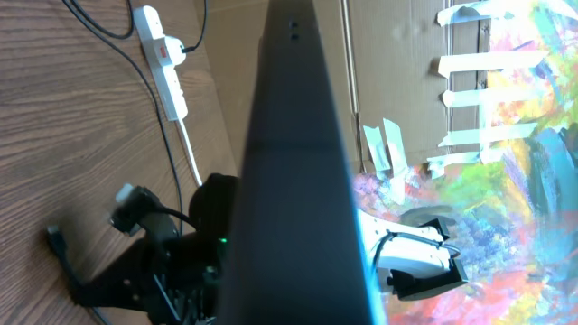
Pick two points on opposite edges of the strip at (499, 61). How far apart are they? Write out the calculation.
Real size ≈ 33.8 cm
Edge pixels: (438, 67), (543, 58)
Size in pixels = √((543 − 438)² + (67 − 58)²) = 105 px
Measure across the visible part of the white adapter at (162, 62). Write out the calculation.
Real size ≈ 6.7 cm
Edge pixels: (150, 67), (185, 54)
Size in pixels = √((185 − 150)² + (67 − 54)²) = 37 px
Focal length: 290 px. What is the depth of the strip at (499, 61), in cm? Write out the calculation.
Distance = focal length × real size / size in pixels = 290 × 33.8 / 105 = 93.4 cm
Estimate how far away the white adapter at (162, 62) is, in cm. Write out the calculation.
Distance = focal length × real size / size in pixels = 290 × 6.7 / 37 = 52.5 cm
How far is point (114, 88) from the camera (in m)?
0.428
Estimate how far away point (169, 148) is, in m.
0.567
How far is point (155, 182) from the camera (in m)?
0.498
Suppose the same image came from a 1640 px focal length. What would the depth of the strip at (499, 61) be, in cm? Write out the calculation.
Distance = focal length × real size / size in pixels = 1640 × 33.8 / 105 = 527.9 cm
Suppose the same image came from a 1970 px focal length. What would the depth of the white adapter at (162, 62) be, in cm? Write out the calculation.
Distance = focal length × real size / size in pixels = 1970 × 6.7 / 37 = 356.7 cm
